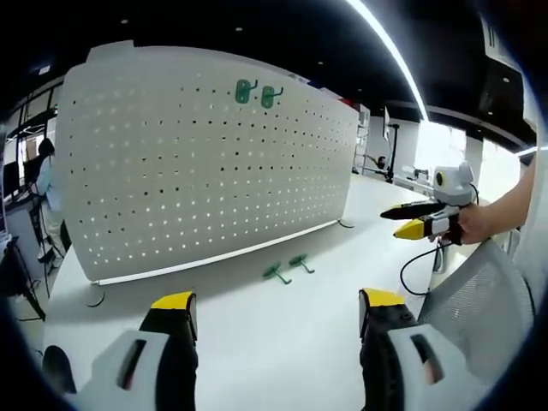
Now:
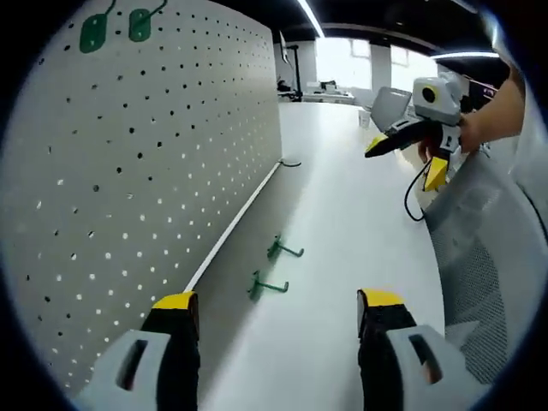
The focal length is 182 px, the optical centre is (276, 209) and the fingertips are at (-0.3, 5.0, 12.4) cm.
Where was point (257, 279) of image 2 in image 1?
[275, 269]
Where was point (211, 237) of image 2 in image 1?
[254, 238]
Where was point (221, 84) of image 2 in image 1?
[307, 148]
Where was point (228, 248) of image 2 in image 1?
[264, 251]
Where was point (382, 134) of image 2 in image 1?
[399, 205]
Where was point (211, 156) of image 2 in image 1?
[279, 190]
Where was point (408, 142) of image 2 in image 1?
[420, 217]
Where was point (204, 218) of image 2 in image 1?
[255, 224]
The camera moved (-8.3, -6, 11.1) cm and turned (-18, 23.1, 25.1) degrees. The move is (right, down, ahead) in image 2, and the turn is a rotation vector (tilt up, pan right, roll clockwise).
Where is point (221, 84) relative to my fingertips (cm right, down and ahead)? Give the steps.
In image 1: (307, 148)
Lens distortion: too large to triangulate
Depth by eye ≈ 20.0 cm
Right of the camera ≈ -7.6 cm
Down from the camera ≈ -17.4 cm
Offset = (right, down, depth) - fingertips = (-7.6, -17.4, 20.0) - (-0.3, 5.0, 12.4) = (-7.3, -22.4, 7.6) cm
Would closing now pinch that exact spot? no
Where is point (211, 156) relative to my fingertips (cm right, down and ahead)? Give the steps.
In image 1: (279, 190)
Lens distortion: too large to triangulate
Depth by eye ≈ 22.4 cm
Right of the camera ≈ -8.6 cm
Down from the camera ≈ -7.1 cm
Offset = (right, down, depth) - fingertips = (-8.6, -7.1, 22.4) - (-0.3, 5.0, 12.4) = (-8.3, -12.1, 10.0) cm
Would closing now pinch that exact spot? no
